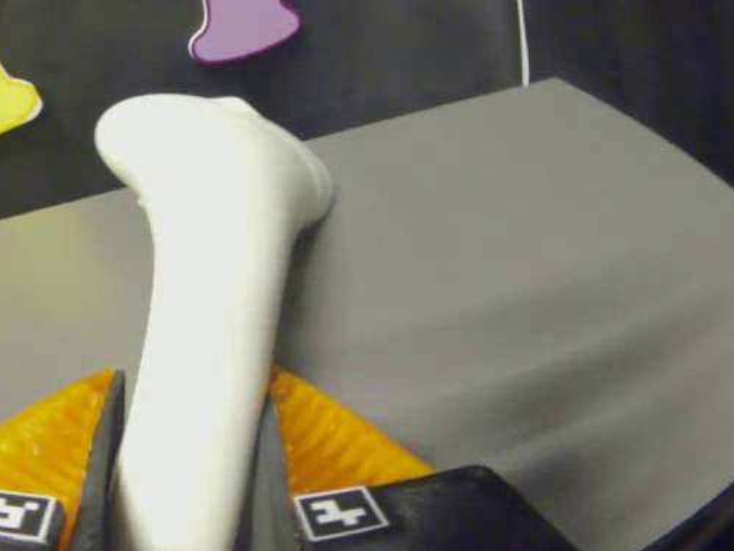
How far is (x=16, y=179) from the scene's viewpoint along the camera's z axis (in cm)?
45.6

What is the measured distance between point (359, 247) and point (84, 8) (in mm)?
439

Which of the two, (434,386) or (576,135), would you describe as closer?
(434,386)

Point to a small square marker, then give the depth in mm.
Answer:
(9, 514), 54 mm

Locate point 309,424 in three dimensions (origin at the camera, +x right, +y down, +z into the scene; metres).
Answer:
(-0.012, 0.044, 0.117)

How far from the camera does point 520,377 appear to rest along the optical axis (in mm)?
142

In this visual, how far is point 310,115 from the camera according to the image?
55.1 centimetres

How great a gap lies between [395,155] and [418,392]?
0.521ft

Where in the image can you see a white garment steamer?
[214, 297]

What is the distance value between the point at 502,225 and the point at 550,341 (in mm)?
66

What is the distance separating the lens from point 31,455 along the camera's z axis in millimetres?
80

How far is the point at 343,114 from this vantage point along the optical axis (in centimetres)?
56.3

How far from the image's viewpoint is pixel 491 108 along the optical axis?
28.3 centimetres

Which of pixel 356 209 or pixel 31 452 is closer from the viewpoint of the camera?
pixel 31 452

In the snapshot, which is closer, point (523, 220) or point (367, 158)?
point (523, 220)

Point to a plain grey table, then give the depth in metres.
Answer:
[561, 297], 0.162 metres

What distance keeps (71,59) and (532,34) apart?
1.811 ft

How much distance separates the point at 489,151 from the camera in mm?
242

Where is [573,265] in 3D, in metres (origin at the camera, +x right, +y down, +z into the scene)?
(0.082, 0.000, 0.172)

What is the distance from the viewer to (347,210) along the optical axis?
219 mm
